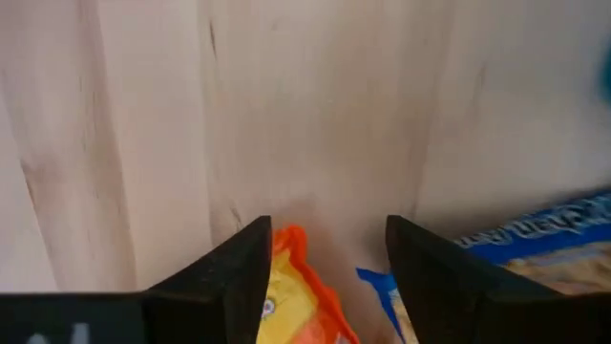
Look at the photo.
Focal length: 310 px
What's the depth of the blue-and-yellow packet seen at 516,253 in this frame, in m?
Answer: 0.11
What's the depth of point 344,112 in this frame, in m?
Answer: 0.12
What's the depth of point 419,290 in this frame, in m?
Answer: 0.08
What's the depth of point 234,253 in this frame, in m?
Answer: 0.07
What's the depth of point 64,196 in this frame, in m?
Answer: 0.14
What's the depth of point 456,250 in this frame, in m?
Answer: 0.08
